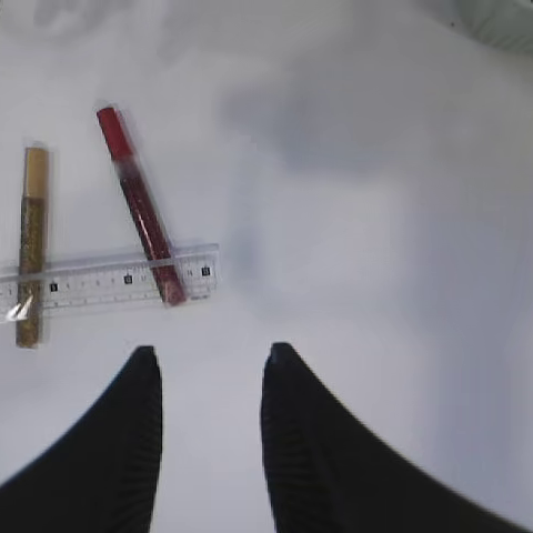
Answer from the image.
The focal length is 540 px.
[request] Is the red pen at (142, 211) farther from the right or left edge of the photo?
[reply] right
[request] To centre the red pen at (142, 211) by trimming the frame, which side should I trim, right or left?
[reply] right
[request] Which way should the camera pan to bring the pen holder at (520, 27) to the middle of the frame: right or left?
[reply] right
